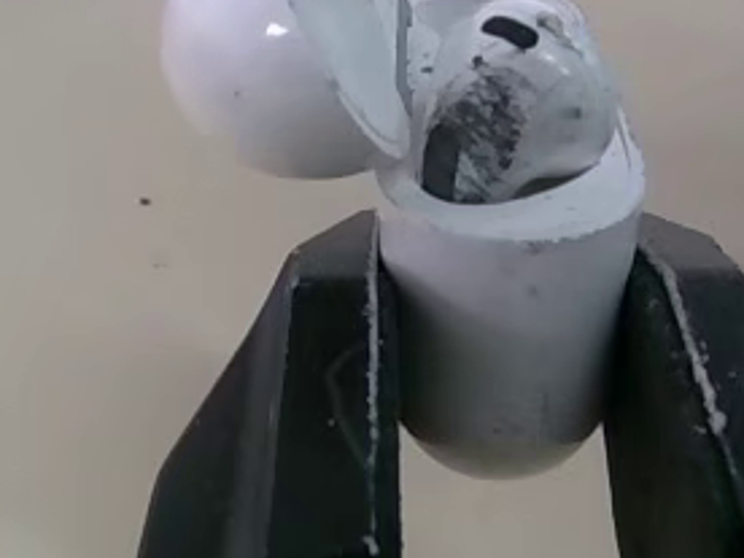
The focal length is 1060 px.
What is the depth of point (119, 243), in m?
0.211
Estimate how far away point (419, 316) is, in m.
0.077
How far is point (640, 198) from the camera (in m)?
0.076
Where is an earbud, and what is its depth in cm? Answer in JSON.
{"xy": [518, 117], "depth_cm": 7.5}
